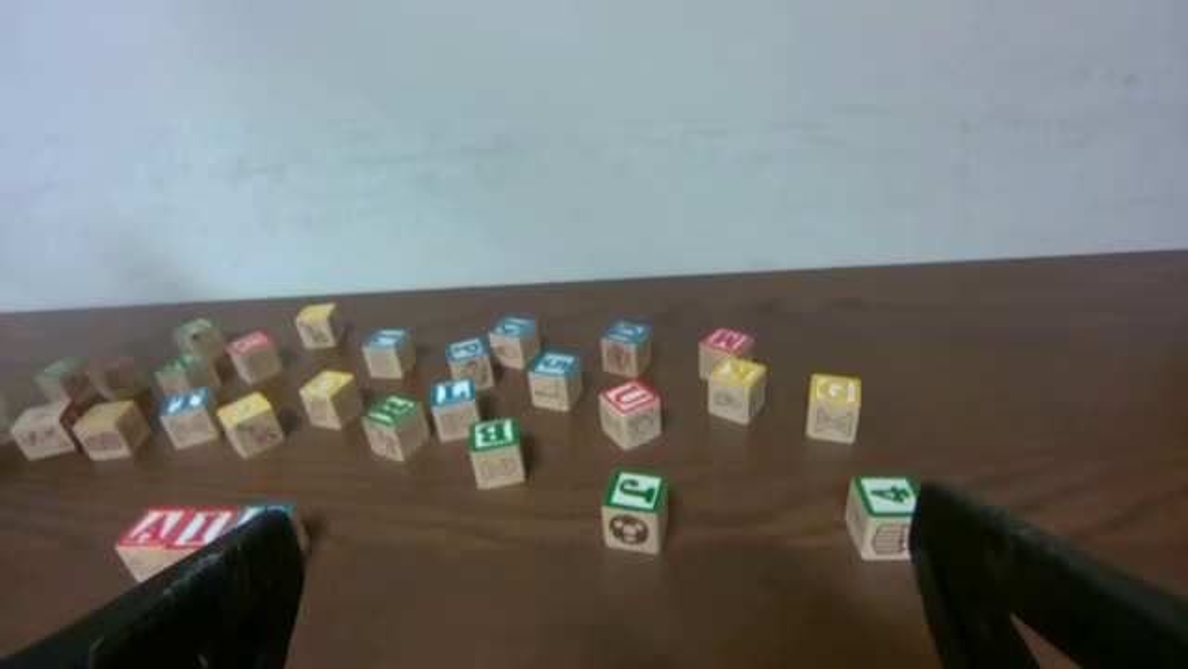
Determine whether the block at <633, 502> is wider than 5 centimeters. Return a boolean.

False

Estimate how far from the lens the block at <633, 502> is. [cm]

31.6 centimeters.

